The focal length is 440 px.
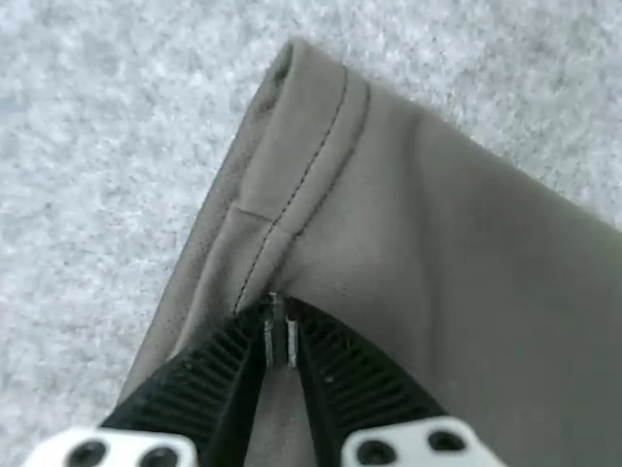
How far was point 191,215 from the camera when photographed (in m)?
0.113

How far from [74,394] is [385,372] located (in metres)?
0.083

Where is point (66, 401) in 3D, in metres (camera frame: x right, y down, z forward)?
(-0.062, 0.045, 0.117)

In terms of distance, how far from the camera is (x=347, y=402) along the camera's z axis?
8.4cm

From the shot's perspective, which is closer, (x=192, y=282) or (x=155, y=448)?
(x=155, y=448)

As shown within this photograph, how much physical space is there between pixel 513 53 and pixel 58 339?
0.138 metres

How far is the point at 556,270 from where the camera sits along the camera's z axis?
12.2cm

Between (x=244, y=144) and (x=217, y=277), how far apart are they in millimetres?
34

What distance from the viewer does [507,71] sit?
0.378ft

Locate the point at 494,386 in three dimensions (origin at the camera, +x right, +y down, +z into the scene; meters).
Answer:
(0.054, 0.044, 0.125)

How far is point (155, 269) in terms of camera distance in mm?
114

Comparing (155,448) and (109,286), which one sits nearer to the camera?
(155,448)

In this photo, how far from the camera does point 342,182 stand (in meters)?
0.111

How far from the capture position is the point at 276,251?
11.1 cm

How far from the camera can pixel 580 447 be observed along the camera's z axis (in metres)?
0.131

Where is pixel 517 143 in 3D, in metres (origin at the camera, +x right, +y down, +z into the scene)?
(0.058, -0.023, 0.119)

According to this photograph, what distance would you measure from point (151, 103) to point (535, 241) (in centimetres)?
10.5

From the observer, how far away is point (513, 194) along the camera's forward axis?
0.118m

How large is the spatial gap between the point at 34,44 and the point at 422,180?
0.098 m

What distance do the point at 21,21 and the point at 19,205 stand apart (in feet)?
0.139
